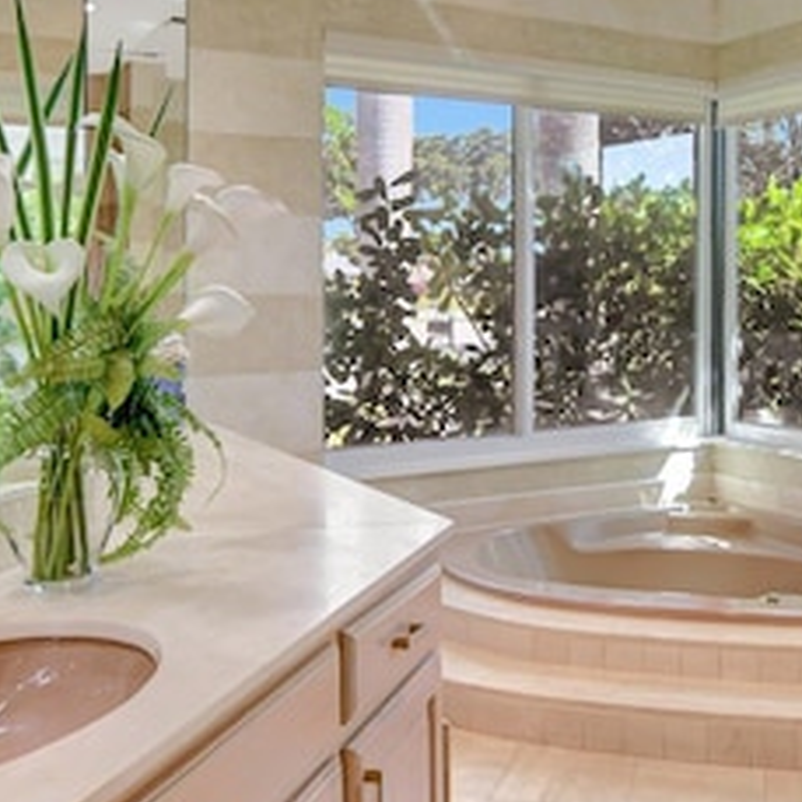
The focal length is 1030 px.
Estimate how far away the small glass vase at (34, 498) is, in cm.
149.9
